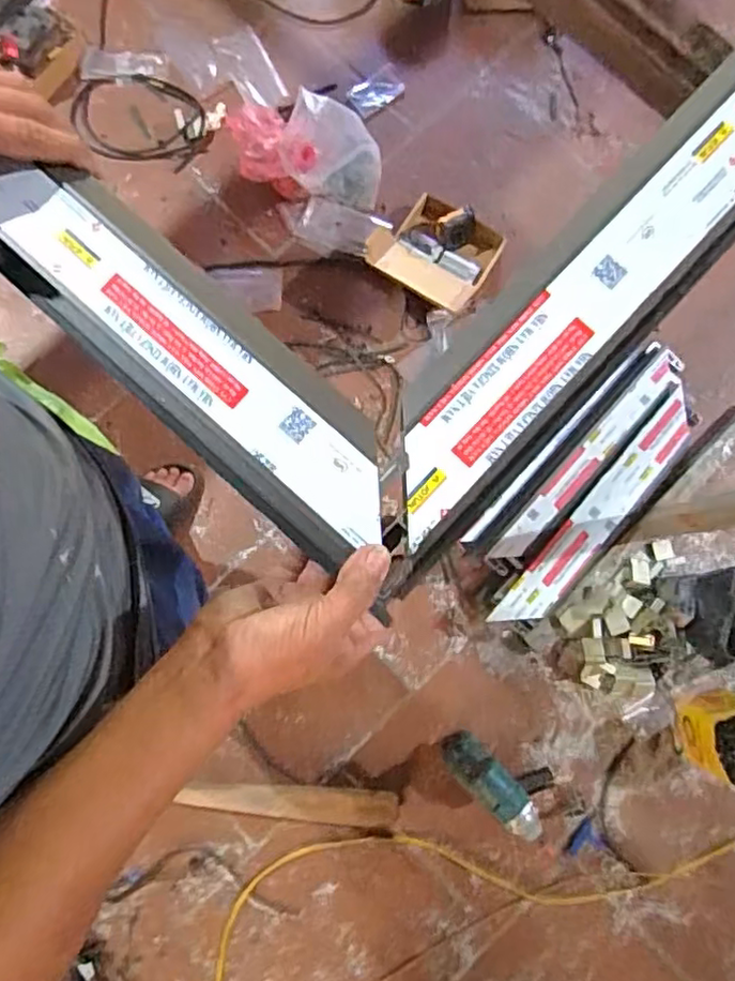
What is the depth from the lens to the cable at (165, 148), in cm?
142.2
